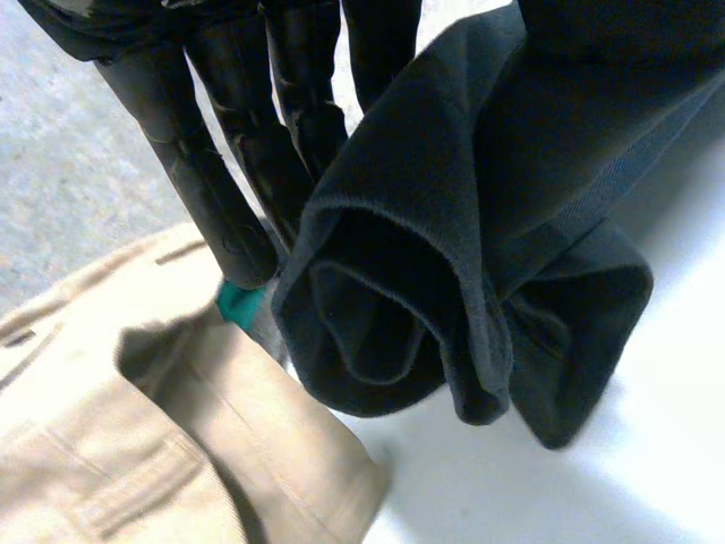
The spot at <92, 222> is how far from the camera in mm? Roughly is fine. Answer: Around 578 mm
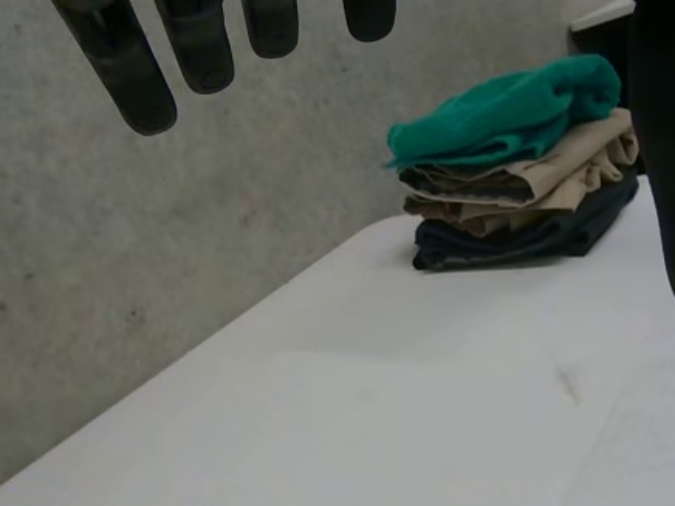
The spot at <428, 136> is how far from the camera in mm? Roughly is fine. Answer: Around 598 mm
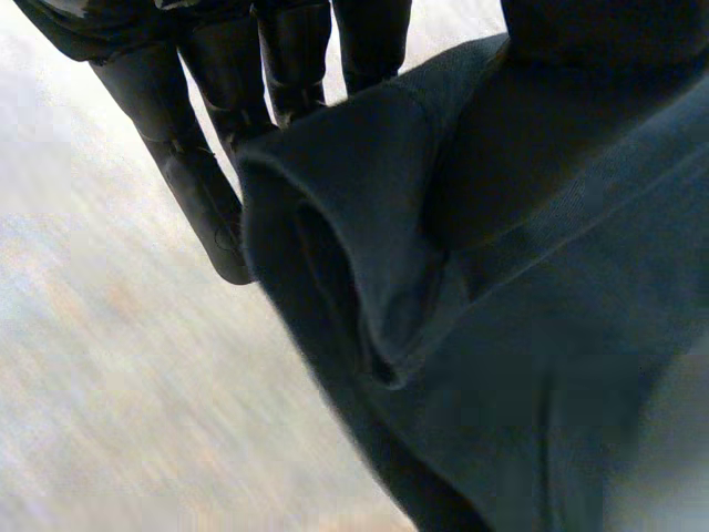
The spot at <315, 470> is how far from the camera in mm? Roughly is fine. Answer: Around 520 mm
